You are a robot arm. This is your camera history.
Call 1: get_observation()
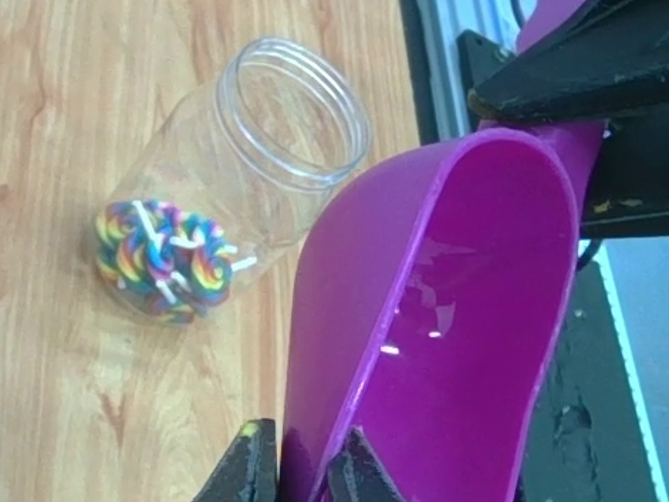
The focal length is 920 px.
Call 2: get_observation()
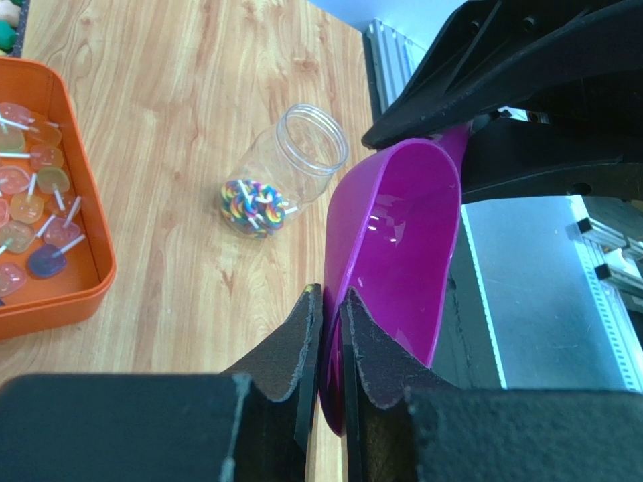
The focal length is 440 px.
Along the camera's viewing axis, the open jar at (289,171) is 37 cm out.
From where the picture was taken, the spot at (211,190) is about 43 cm away.
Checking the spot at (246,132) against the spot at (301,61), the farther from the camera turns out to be the spot at (301,61).
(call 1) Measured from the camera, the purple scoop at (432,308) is 20 cm away.
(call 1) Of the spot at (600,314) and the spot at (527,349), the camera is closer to the spot at (527,349).
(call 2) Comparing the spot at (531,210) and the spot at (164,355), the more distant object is the spot at (531,210).
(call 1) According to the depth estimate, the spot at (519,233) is 19 cm from the camera.
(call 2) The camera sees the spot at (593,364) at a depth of 68 cm.
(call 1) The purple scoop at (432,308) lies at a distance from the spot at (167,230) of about 21 cm.
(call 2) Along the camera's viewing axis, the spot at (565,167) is 18 cm out.
